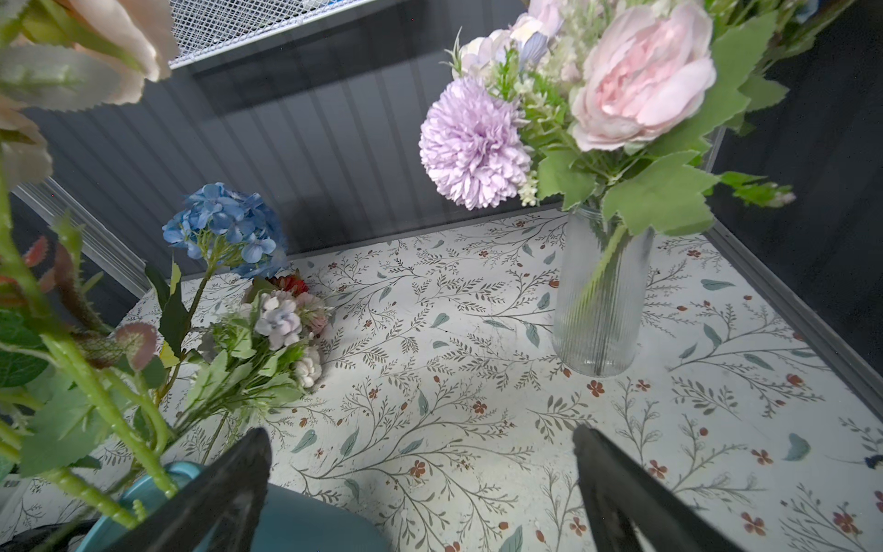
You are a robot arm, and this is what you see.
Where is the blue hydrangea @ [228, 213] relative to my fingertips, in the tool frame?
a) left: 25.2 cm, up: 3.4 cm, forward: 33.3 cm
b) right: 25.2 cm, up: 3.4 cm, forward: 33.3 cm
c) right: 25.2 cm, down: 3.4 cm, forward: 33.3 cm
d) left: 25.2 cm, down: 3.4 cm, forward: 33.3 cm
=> d
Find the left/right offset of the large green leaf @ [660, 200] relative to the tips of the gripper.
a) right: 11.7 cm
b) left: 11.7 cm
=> a
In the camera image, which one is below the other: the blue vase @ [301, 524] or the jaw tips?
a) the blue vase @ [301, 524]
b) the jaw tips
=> a
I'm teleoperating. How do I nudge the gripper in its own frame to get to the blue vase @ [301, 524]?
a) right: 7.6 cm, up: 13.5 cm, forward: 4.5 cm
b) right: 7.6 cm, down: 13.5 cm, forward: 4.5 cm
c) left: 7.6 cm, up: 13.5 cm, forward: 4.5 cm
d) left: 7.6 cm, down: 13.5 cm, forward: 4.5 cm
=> d
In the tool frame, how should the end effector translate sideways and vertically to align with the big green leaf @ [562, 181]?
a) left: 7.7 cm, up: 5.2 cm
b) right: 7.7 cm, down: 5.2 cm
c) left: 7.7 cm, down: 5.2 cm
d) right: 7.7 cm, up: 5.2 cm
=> d
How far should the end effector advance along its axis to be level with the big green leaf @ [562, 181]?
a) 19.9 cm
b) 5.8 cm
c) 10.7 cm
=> c
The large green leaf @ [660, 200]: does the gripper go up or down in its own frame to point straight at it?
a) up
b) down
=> a
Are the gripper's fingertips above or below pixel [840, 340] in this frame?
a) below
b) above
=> a
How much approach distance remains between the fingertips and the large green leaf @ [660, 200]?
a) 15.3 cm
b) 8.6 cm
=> b
